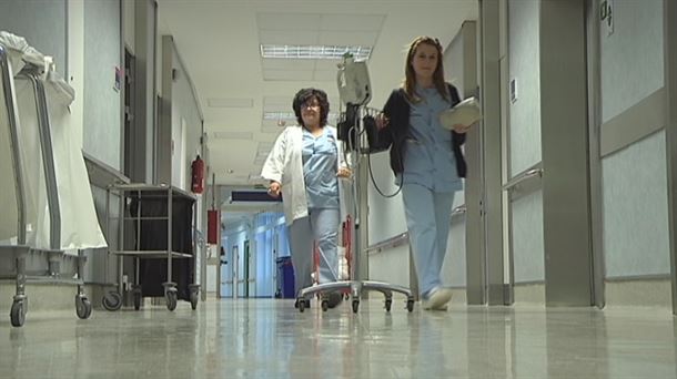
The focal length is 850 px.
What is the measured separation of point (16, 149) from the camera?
2781 millimetres

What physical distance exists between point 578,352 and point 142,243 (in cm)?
475

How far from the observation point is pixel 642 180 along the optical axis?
4.09 meters

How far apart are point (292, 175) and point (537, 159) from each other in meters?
1.66

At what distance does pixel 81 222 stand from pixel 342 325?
152 cm

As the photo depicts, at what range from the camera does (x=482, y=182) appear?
7.25 metres

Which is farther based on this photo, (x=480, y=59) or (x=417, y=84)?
(x=480, y=59)

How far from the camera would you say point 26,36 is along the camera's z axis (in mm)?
4188

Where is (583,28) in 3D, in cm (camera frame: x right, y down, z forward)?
(153, -101, 535)

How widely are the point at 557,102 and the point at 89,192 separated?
2.98 metres

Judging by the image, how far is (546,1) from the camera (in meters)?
5.36

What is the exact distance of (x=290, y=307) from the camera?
5.39 meters

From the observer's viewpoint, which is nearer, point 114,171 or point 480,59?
point 114,171

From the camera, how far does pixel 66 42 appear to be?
468 cm

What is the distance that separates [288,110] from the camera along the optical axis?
13141 millimetres

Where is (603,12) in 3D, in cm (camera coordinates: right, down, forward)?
(146, -98, 471)

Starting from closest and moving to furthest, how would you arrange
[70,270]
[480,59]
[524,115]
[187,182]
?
[70,270] → [524,115] → [480,59] → [187,182]

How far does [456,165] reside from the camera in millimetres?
4199

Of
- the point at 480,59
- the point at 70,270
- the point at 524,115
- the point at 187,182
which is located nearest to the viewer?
the point at 70,270

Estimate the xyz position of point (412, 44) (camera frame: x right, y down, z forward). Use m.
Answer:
(0.37, -0.72, 4.26)

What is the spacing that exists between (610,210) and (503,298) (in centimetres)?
240

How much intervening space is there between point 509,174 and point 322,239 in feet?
7.03
